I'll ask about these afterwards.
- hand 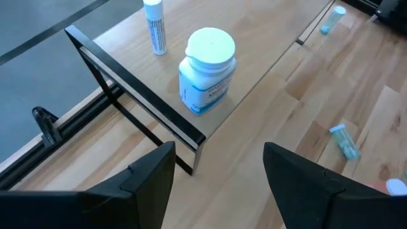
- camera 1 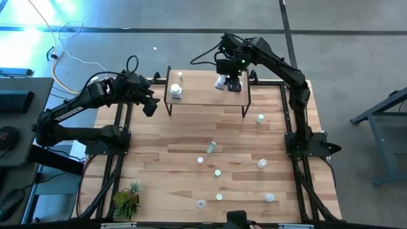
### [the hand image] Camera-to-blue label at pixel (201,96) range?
193 mm

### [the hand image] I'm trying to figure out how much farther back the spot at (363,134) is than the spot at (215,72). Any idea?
238 mm

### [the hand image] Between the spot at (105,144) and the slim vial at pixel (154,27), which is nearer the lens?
The slim vial at pixel (154,27)

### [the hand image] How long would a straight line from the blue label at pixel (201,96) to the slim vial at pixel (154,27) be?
98 mm

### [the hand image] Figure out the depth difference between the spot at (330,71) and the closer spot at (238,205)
131 mm

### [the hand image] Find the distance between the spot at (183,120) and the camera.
192 mm

